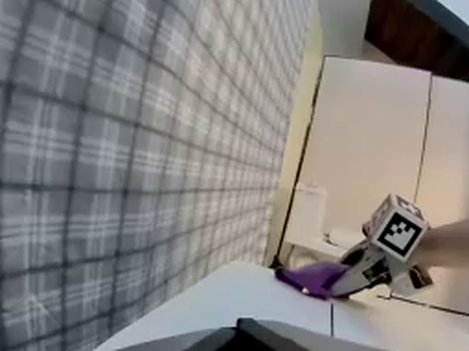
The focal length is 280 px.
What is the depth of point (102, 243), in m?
0.314
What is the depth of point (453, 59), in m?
2.202
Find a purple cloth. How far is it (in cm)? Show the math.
Pixel: (313, 278)
Edge pixels: (280, 280), (337, 280)
Apparent size = 337 - 280 = 57 px
True size: about 9.8 cm
Distance from the camera = focal length * true size / apparent size = 280 * 9.8 / 57 = 48.1 cm
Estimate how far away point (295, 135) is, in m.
1.566
